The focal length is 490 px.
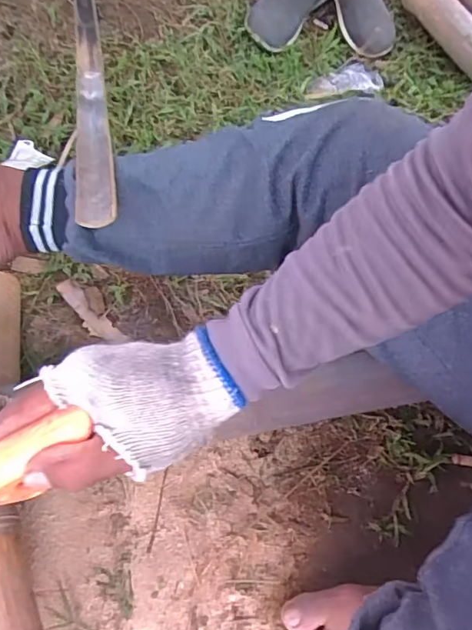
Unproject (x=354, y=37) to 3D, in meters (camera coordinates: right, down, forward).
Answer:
(0.244, -0.574, 1.017)

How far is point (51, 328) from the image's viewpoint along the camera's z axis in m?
0.655

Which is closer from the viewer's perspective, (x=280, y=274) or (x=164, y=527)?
(x=280, y=274)

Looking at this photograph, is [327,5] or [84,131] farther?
[327,5]

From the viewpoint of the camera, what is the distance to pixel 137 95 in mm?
907

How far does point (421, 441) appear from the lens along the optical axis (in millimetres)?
569

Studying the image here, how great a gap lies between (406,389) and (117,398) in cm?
34.5

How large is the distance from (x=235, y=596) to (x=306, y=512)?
0.110 metres

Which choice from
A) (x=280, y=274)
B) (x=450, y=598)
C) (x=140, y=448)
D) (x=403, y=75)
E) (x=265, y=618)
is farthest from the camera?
(x=403, y=75)

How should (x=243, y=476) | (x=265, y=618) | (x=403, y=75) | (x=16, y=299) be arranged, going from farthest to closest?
(x=403, y=75) > (x=16, y=299) > (x=243, y=476) > (x=265, y=618)

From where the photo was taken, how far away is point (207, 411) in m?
0.299

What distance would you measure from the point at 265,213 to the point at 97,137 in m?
0.225

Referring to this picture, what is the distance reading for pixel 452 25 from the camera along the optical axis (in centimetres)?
91.9

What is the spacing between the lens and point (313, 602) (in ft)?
1.590

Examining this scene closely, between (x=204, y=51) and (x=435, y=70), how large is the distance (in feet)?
1.517

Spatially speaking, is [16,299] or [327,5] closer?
[16,299]

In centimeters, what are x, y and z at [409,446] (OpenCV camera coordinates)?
(19.5, 14.8, 55.7)

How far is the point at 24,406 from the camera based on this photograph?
0.974 ft

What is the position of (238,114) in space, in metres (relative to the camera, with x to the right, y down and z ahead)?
(0.005, -0.366, 0.899)

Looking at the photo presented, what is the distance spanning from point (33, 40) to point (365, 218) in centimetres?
91.1

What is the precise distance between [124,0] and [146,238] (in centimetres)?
77.0

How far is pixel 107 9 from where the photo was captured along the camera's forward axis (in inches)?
38.93

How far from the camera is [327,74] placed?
952 mm
